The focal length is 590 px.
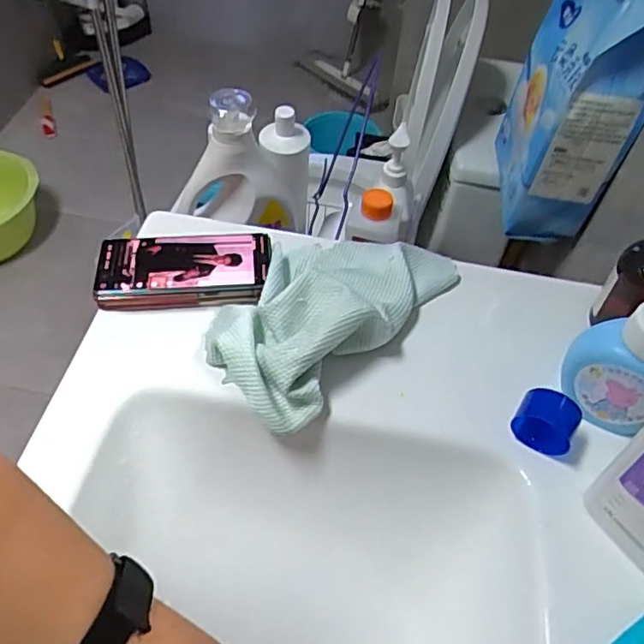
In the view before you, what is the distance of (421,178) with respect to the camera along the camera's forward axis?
38.31 inches

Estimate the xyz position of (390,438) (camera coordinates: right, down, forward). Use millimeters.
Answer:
(57, 98, 490)

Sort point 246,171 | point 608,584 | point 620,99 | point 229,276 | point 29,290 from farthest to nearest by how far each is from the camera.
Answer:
point 29,290
point 246,171
point 620,99
point 229,276
point 608,584

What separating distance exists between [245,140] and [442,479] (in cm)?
48.8

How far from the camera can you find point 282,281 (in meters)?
0.538

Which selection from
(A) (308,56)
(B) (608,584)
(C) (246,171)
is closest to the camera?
(B) (608,584)

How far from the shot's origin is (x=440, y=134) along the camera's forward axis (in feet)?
3.060

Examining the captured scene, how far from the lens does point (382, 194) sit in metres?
0.746

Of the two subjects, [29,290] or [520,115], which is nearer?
[520,115]

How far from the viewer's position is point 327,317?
18.78 inches

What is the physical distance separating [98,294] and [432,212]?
0.665 meters

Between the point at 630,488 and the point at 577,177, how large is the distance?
1.509ft

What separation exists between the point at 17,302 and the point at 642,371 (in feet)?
5.326

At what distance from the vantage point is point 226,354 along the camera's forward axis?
1.581ft

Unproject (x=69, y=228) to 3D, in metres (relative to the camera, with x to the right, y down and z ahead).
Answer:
(-0.740, -0.275, 1.722)

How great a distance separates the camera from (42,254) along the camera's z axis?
5.419 ft

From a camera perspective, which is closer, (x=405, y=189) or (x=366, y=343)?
(x=366, y=343)

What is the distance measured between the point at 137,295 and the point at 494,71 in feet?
2.709

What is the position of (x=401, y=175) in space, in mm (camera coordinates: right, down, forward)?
(108, -200, 800)

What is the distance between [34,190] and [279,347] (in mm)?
1402

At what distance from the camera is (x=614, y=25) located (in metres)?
0.635

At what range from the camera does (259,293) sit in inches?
20.58

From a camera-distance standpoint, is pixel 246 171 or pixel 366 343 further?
pixel 246 171
